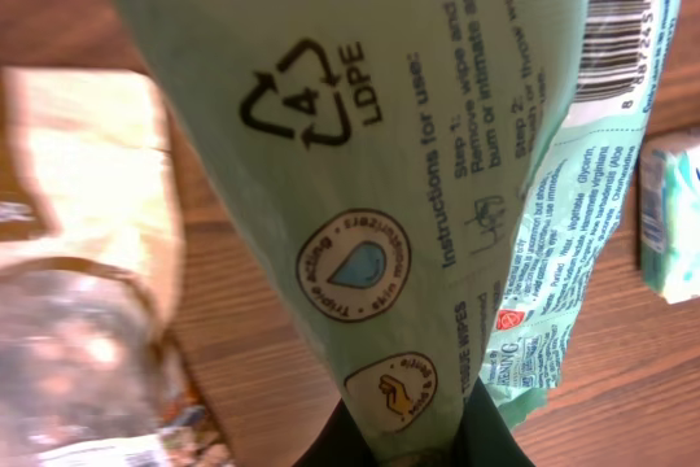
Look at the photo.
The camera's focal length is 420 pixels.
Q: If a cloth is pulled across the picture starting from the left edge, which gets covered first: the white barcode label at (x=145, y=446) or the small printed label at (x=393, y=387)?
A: The white barcode label
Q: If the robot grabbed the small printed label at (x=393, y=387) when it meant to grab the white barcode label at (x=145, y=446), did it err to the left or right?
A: Right
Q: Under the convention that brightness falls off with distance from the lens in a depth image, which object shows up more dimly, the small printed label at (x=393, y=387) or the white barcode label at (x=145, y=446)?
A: The white barcode label
